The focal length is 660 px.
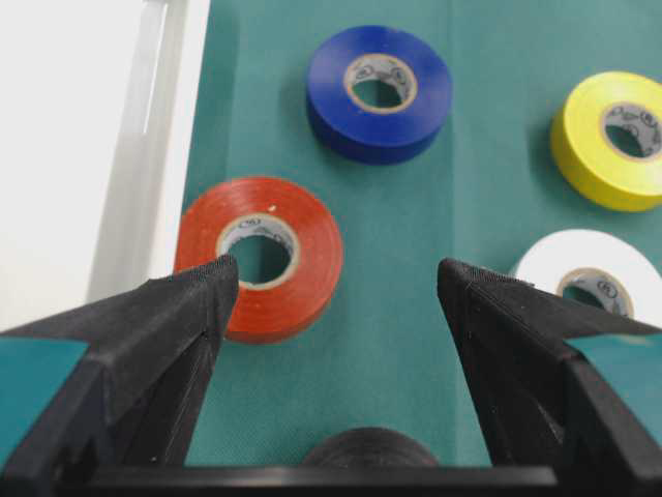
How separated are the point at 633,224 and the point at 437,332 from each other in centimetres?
12.4

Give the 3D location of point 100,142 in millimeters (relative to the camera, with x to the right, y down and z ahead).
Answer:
(-107, -49, 321)

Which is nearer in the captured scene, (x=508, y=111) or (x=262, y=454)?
(x=262, y=454)

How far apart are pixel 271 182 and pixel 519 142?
140 mm

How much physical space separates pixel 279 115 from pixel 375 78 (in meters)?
0.056

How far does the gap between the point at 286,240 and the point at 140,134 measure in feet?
0.306

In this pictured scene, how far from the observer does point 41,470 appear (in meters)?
0.086

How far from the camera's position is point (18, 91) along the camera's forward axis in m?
0.327

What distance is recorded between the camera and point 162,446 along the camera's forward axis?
125 mm

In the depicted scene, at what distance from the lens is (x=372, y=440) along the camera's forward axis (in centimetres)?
26.1

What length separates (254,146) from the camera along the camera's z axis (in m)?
0.331

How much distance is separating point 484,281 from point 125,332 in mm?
72

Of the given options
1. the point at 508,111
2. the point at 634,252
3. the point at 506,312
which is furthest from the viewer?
the point at 508,111

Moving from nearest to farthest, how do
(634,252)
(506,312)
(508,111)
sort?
(506,312) → (634,252) → (508,111)

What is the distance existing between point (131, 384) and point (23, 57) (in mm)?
287

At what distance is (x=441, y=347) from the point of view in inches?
11.85

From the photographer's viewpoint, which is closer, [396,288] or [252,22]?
[396,288]

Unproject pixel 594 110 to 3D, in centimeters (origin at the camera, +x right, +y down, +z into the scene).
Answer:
(14.2, -6.9, 34.2)

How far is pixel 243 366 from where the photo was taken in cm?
28.8

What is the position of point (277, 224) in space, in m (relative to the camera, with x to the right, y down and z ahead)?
(-0.019, -0.009, 0.297)

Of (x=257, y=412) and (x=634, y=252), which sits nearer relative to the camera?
(x=257, y=412)

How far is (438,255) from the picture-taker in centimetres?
31.9

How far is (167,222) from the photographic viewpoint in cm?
26.1
